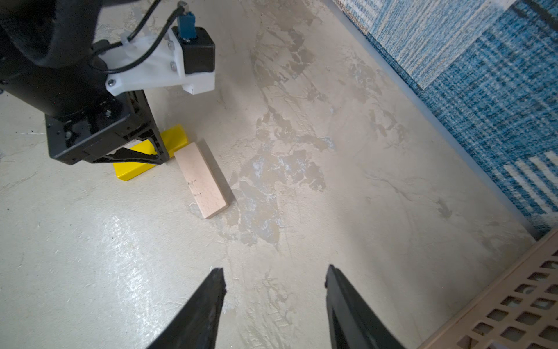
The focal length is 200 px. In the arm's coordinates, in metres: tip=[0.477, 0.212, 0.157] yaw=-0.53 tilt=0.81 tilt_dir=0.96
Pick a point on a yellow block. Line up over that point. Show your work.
Yellow block: pixel (175, 140)
Going straight down, the gripper lands at: (267, 263)
Offset right in the picture ≈ -0.121 m
Offset up in the picture ≈ 0.137 m
Picture right, in the arm's axes = (cos(yaw), sin(yaw)) = (cos(-0.53), sin(-0.53)) = (0.863, -0.506)
Picture up, in the arm's axes = (-sin(yaw), cos(yaw)) = (0.506, 0.863)
Move = offset right × picture right + offset up × picture up = -0.121 × (0.863, -0.506) + 0.137 × (0.506, 0.863) = (-0.035, 0.179) m
Target = tip + move = (0.477, 0.212) + (-0.035, 0.179) = (0.442, 0.391) m
Distance to move = √((-0.035)² + 0.179²) = 0.182 m
Lined up before moving (within 0.02 m)? 0.182 ≥ 0.02, so no
